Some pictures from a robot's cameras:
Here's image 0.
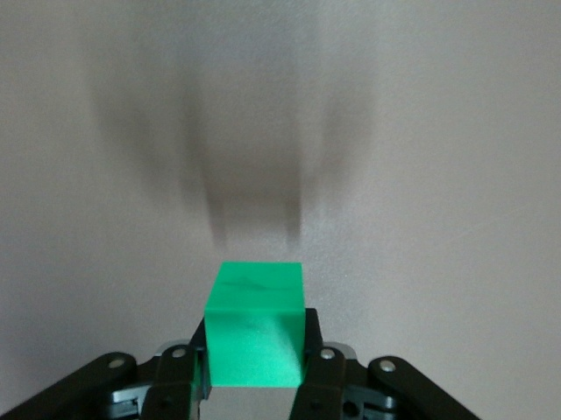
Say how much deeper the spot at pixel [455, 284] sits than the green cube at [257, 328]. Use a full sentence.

The spot at pixel [455, 284] is farther from the camera than the green cube at [257, 328] by 3.7 in.

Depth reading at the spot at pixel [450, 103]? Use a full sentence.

In camera coordinates, the spot at pixel [450, 103] has a depth of 6.7 in.

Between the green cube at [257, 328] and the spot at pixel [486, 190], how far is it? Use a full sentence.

In the real scene, the spot at pixel [486, 190] and the green cube at [257, 328] are separated by 5.9 in, point to point.

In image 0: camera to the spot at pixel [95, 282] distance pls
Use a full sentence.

From where the picture was taken, the spot at pixel [95, 282] is about 8.5 in away.

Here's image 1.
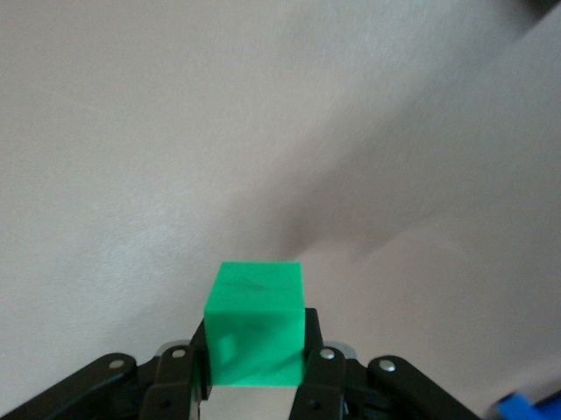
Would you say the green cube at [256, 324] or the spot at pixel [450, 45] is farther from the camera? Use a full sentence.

Between the green cube at [256, 324] and the spot at pixel [450, 45], the one lying at greater depth is the spot at pixel [450, 45].

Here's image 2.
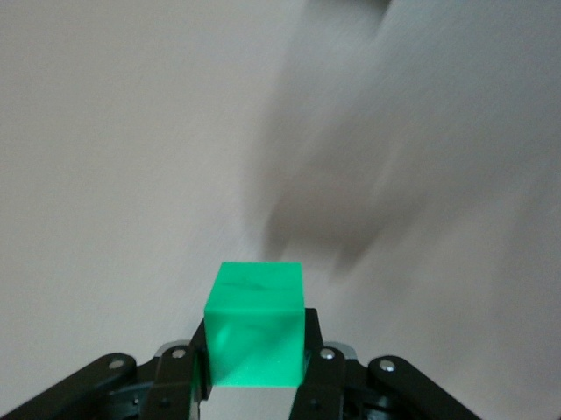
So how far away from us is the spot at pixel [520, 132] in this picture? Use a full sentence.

Measured from the camera, the spot at pixel [520, 132] is 6.1 in away.

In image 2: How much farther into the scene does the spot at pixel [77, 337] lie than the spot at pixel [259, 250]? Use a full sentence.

Relative to the spot at pixel [259, 250], the spot at pixel [77, 337] is further back by 2.0 in.

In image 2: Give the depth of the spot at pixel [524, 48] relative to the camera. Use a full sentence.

The spot at pixel [524, 48] appears at a camera distance of 5.8 in.

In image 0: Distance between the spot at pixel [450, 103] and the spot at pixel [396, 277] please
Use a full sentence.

The distance from the spot at pixel [450, 103] to the spot at pixel [396, 277] is 4.1 in.

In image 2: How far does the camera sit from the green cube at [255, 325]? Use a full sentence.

The green cube at [255, 325] appears at a camera distance of 4.5 in.

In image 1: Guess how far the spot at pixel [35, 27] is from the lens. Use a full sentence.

The spot at pixel [35, 27] is at a depth of 7.7 in.

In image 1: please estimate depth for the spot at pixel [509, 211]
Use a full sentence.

From the look of it, the spot at pixel [509, 211] is 8.0 in from the camera.

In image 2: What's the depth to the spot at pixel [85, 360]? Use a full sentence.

The spot at pixel [85, 360] lies at roughly 10.2 in from the camera.

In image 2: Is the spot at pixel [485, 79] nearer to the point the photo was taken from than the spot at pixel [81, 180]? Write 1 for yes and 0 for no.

1

